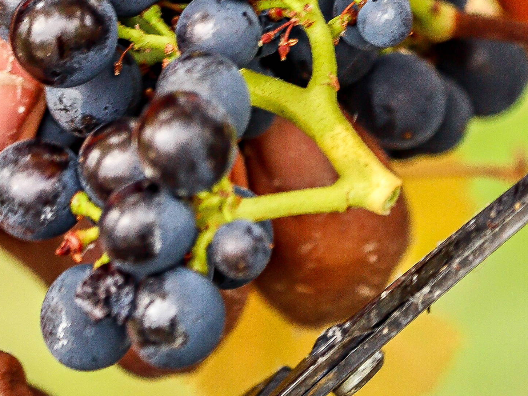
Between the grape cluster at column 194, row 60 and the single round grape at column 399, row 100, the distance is 4cm.
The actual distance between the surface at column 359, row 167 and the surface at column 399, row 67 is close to 4cm.
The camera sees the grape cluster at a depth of 13cm.
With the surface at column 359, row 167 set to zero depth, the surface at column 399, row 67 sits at 3cm.
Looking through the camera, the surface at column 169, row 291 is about 12cm away.
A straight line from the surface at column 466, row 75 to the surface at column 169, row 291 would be 8cm long.
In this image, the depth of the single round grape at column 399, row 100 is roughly 16cm.
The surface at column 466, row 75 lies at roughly 18cm from the camera.
